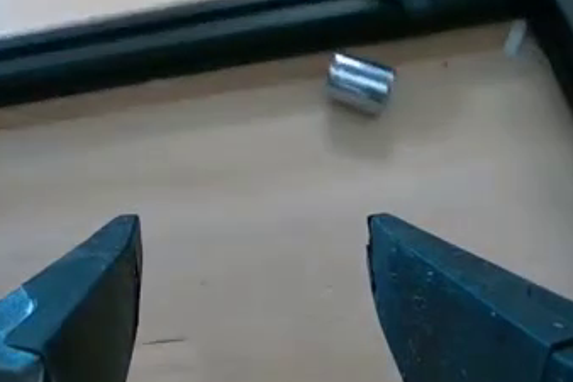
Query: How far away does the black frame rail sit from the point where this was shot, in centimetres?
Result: 20.8cm
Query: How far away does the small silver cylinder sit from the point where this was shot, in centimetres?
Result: 18.8cm
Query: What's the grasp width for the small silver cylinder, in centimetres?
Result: 2.2cm
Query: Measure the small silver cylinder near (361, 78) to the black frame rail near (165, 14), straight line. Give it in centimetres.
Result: 7.6cm
